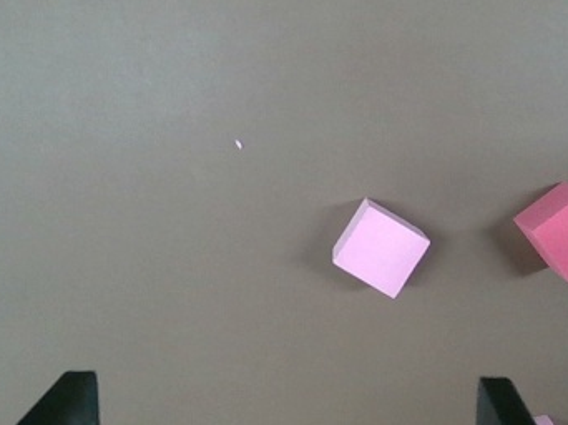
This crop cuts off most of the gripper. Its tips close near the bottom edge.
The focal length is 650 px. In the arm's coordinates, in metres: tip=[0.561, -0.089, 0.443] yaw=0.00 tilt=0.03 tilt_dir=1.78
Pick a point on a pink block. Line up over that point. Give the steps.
Pink block: pixel (381, 249)
Spot straight below the gripper: (322, 205)
Offset right in the image ≈ 0.051 m
Offset up in the image ≈ -0.032 m
Image right, in the arm's axes = (cos(yaw), sin(yaw)) = (cos(0.00), sin(0.00)) = (1.000, 0.000)
Image up, in the arm's axes = (-sin(yaw), cos(yaw)) = (0.000, 1.000)
Move = offset right · image right + offset up · image up = 0.051 · (1.000, 0.000) + (-0.032) · (0.000, 1.000) = (0.051, -0.032) m
Target = tip + move = (0.561, -0.089) + (0.051, -0.032) = (0.612, -0.121) m
Distance to move = √(0.051² + (-0.032)²) = 0.060 m
Lined up already (within 0.02 m)? 0.060 ≥ 0.02, so no
